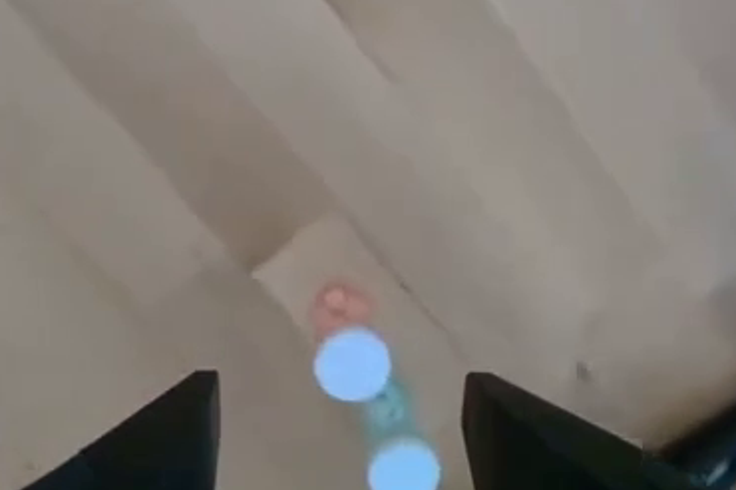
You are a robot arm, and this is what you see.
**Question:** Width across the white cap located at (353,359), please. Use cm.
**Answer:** 3

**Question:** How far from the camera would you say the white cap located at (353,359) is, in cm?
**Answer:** 23

